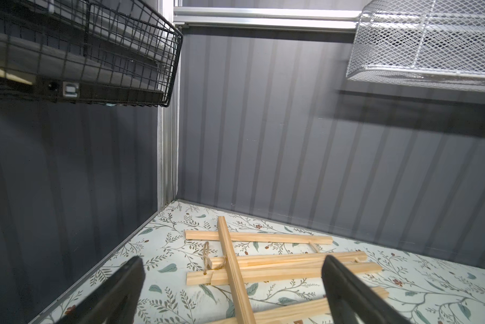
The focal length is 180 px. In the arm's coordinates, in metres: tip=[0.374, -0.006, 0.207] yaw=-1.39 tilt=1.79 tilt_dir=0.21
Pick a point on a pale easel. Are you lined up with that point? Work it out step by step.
Pale easel: pixel (280, 272)
Where the gripper would land if lowered straight down: below the image
Gap right in the image ~ 0.105 m
Gap up in the image ~ 0.186 m
Image right, in the arm's axes = (cos(yaw), sin(yaw)) = (cos(-1.39), sin(-1.39)) = (0.180, -0.984)
Image up, in the arm's axes = (-sin(yaw), cos(yaw)) = (0.984, 0.180)
Move = gap right * image right + gap up * image up = 0.105 * (0.180, -0.984) + 0.186 * (0.984, 0.180) = (0.202, -0.070) m
Goal = tip + move = (0.374, -0.006) + (0.202, -0.070) = (0.576, -0.076) m
Distance to move = sqrt(0.202**2 + (-0.070)**2) = 0.214 m
Lined up (within 0.02 m)? 0.214 >= 0.02, so no
